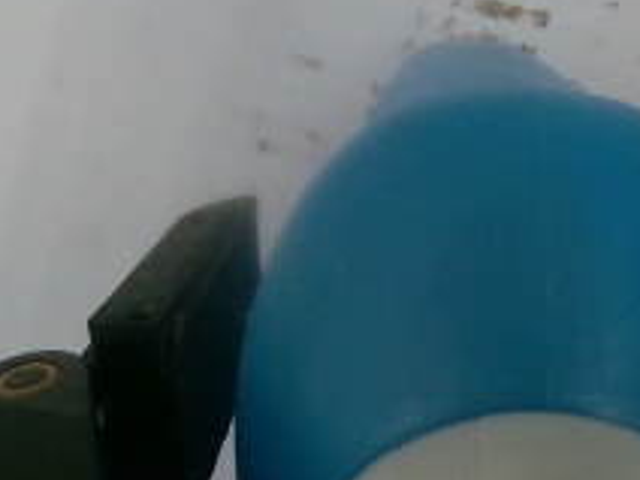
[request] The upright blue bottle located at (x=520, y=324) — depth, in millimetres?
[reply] ~48 mm.
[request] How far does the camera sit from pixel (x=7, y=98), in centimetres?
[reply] ~23.4 cm.
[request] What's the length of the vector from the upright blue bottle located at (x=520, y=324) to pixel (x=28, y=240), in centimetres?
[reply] ~23.4 cm.
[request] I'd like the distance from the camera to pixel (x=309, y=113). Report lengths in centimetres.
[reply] ~21.7 cm.
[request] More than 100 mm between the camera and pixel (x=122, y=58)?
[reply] Yes.
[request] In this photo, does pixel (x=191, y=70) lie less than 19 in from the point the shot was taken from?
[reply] Yes.
